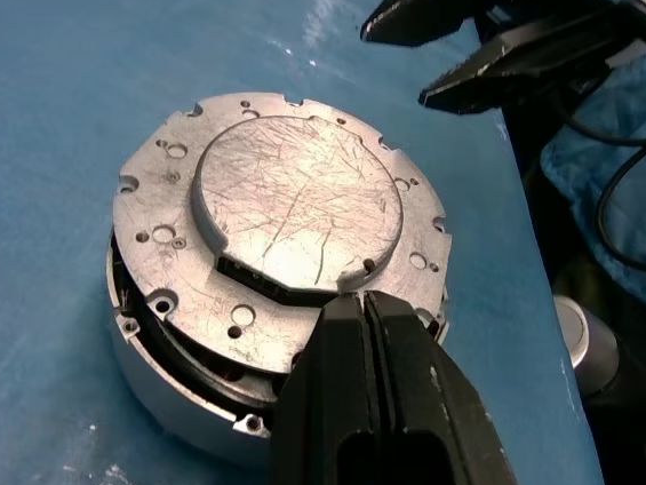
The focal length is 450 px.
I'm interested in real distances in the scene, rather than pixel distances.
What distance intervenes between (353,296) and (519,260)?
0.551 ft

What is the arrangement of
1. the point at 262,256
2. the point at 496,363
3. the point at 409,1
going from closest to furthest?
the point at 262,256, the point at 409,1, the point at 496,363

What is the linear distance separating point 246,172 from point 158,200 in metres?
0.021

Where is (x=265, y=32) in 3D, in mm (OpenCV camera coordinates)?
(-33, -123, 264)

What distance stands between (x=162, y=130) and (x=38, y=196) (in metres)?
0.058

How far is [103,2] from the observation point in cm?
21.7

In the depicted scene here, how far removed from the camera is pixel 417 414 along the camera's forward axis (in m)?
0.062

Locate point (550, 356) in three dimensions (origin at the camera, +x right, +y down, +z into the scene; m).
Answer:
(0.101, 0.051, 0.199)

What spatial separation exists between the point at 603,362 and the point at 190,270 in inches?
9.61

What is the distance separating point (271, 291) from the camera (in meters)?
0.097

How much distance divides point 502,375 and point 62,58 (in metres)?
0.220

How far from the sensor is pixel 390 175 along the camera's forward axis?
0.405 feet

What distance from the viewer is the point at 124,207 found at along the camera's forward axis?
10.1 cm

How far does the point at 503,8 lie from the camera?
0.555 ft

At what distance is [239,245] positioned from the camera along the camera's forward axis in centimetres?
9.6

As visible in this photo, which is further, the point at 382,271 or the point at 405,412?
the point at 382,271

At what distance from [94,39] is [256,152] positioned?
13.9 centimetres

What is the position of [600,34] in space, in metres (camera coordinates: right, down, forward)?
(0.087, -0.065, 0.141)

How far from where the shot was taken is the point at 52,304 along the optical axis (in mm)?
126

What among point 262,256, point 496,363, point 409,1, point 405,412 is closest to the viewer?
point 405,412

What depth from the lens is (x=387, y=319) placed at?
0.264ft

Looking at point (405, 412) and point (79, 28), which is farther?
point (79, 28)

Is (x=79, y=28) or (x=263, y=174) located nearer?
(x=263, y=174)
